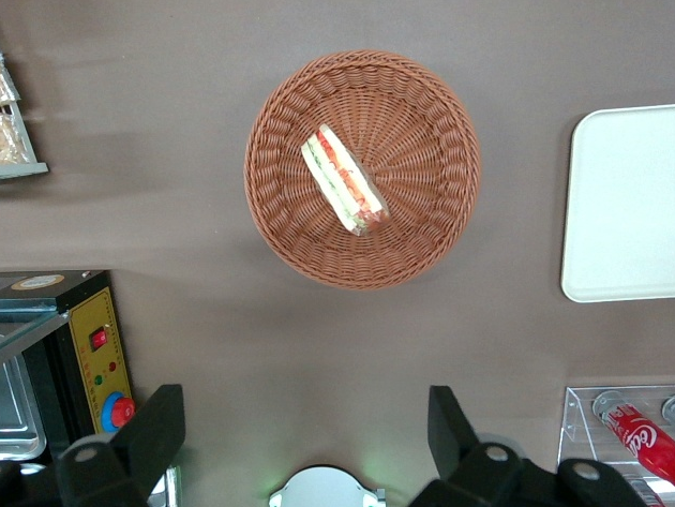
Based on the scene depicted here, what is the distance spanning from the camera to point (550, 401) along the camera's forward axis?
65.3 cm

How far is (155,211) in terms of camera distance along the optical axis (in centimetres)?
59.6

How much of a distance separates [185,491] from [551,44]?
0.896 meters

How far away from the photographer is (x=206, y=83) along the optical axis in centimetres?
54.6

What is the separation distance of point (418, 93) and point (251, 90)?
0.709 feet

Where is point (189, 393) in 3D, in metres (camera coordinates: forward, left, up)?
(0.676, 0.243, -0.230)

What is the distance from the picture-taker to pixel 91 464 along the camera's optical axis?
100mm

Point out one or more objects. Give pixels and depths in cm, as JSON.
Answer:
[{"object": "reddish-brown wicker basket", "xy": [423, 102], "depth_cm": 51.1}, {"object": "sandwich", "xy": [342, 180], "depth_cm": 47.8}, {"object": "cream tray", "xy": [628, 200], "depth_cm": 56.3}]

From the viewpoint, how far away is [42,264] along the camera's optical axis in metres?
0.625

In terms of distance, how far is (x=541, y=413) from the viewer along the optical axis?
65.9 cm

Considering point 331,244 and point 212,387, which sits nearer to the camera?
point 331,244

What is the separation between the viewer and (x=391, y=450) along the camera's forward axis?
0.690 metres

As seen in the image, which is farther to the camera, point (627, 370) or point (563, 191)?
point (627, 370)

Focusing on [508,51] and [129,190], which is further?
[129,190]

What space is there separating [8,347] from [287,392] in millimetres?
374

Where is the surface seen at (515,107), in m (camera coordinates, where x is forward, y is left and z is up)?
(0.538, -0.232, 0.189)

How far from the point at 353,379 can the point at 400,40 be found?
49.0cm

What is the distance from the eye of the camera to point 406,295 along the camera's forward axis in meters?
0.614
